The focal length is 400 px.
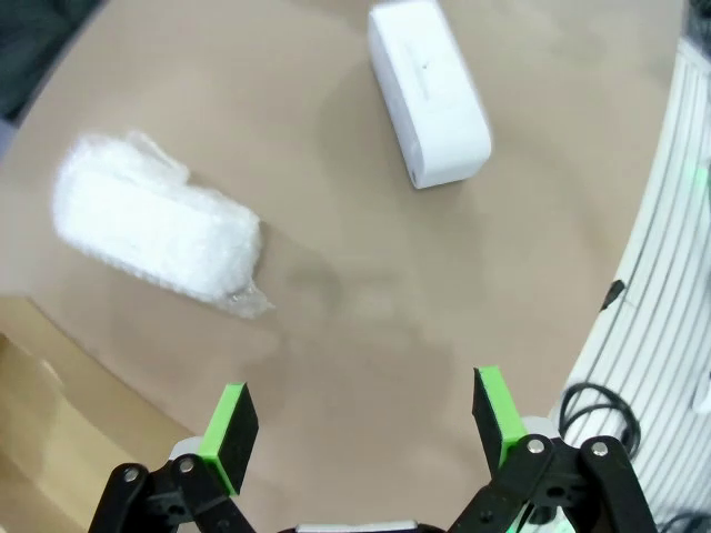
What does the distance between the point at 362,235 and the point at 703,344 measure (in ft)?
1.794

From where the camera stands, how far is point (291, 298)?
304 mm

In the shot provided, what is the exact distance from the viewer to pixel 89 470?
0.287 meters

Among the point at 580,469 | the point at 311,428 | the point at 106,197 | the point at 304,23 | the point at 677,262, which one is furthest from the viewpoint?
the point at 677,262

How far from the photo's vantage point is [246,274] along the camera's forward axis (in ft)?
0.860

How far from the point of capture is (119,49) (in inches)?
12.47

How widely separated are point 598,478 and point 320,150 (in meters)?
0.291

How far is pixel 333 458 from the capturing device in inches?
11.67

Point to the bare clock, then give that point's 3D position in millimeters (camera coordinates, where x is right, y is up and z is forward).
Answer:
(428, 91), at (45, 117, 242)

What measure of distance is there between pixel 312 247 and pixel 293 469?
0.178 m

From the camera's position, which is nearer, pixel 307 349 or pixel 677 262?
pixel 307 349

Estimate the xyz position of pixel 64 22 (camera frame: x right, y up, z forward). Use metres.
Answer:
(-0.415, 0.353, 0.378)

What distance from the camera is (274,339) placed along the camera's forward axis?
302mm

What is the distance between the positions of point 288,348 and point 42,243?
0.867 ft

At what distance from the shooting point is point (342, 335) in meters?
0.303

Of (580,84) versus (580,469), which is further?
(580,84)

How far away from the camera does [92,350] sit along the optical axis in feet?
0.980

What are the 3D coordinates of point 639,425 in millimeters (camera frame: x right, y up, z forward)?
(373, -203, 418)
